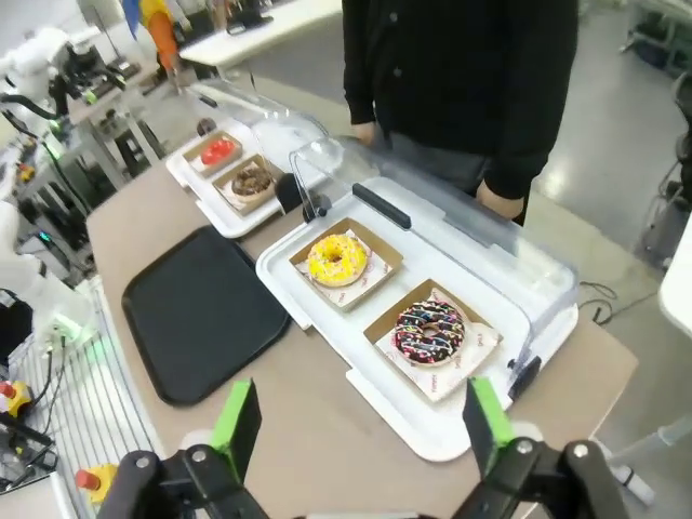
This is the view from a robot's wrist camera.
Which is the more distant of point (176,196) and point (543,340)? Answer in a sentence.
=> Point (176,196) is the more distant one.
Which is the more distant of point (340,257) and point (187,241)? Answer in a sentence.
=> Point (187,241) is the more distant one.
Which is the more distant of point (425,315) and point (495,431)? Answer in a sentence.
=> Point (425,315) is the more distant one.
How much is the distance from point (543,340) to point (176,196)? Tell me briefly.
=> Best guess: 807 millimetres.
